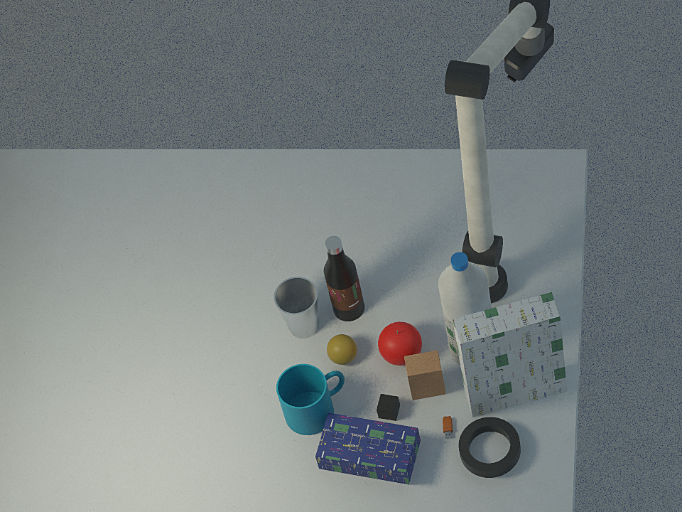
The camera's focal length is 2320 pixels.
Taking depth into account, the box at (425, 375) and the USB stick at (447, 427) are 0.11 m apart.
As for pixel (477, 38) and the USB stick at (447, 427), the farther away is pixel (477, 38).
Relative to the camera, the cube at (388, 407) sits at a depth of 4.22 m.
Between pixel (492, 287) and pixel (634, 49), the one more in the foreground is pixel (492, 287).
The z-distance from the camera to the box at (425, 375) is 4.19 m.
